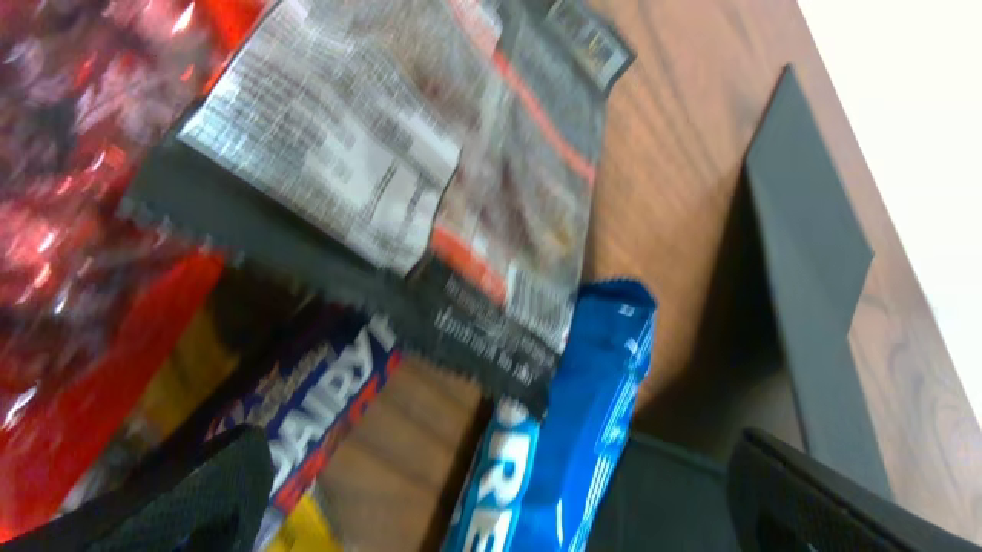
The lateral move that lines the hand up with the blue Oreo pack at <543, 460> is 1.6 cm to the right.
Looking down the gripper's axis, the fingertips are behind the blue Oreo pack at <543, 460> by 4.1 cm.
